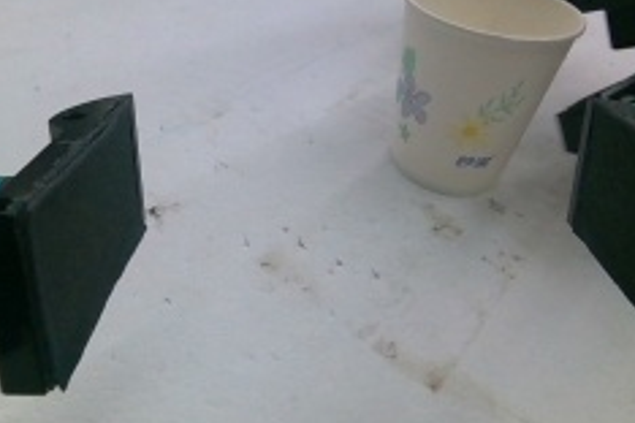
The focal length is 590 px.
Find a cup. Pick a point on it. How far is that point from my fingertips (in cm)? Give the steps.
Where the fingertips would meet: pixel (354, 163), depth ≈ 11.4 cm
Cup: pixel (489, 63), depth ≈ 22.0 cm
Ahead = object depth − fingertip depth = 22.0 − 11.4 = 10.6 cm
Right of the fingertips ≈ 6.0 cm
Down from the fingertips ≈ -3.0 cm
Distance = √(ahead² + right² + down²) = √(10.6² + 6.0² + (-3.0)²) = 12.5 cm
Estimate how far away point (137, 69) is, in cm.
32.5
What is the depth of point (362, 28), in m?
0.407
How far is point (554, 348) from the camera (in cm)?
20.0
